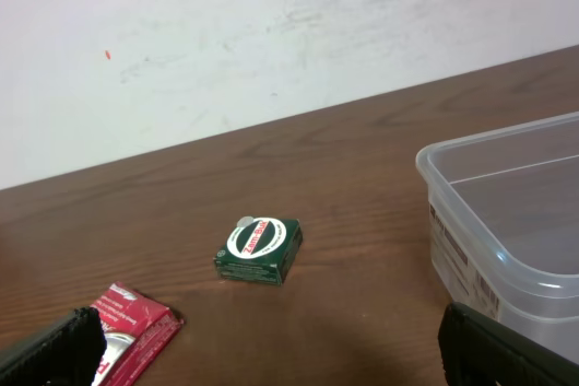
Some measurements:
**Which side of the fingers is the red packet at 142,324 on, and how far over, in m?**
0.091 metres to the left.

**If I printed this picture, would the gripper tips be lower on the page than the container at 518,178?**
Yes.

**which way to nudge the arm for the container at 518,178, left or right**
Right.

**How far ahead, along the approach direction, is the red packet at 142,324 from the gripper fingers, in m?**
0.128 metres.

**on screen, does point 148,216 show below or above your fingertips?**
Above.

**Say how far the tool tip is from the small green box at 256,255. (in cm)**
21.7 centimetres.

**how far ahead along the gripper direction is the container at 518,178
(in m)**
0.187 metres.

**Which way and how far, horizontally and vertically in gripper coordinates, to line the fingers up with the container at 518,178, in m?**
0.204 metres to the right / 0.037 metres down.

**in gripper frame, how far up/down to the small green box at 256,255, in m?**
0.110 metres down.

